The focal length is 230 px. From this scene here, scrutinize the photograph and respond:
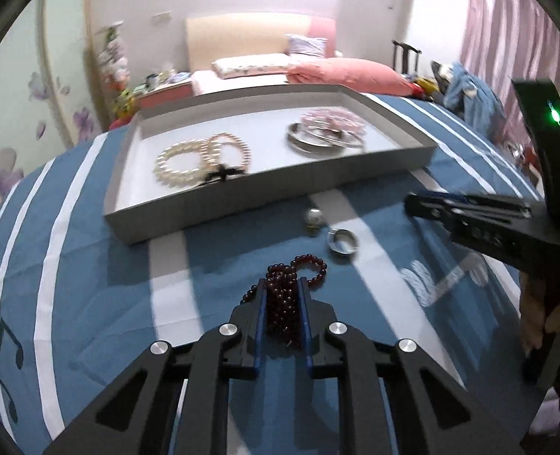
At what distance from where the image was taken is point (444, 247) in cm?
15.3

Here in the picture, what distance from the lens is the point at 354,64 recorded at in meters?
1.039

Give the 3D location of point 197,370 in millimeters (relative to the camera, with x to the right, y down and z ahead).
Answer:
(-25, 42, 55)

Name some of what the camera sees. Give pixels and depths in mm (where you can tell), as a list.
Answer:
- dark red bead bracelet (288, 284)
- striped bedspread (99, 268): 128 mm

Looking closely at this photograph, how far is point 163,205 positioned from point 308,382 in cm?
13.2

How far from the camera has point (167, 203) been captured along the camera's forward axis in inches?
5.10

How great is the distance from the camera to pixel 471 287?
12.9 cm

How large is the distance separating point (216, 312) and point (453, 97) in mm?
2123

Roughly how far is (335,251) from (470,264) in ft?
0.420

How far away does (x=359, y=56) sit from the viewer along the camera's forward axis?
2.016 m

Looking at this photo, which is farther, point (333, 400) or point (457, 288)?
point (457, 288)

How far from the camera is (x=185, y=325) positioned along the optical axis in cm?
11.2

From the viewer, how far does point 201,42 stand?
1.380 m

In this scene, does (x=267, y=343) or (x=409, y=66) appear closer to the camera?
(x=267, y=343)

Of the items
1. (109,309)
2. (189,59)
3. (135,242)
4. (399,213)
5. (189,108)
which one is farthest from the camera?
(189,59)

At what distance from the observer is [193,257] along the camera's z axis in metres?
0.141

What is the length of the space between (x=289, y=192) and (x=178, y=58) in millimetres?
2135

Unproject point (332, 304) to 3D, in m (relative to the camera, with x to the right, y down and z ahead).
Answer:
(0.031, 0.045, 0.125)
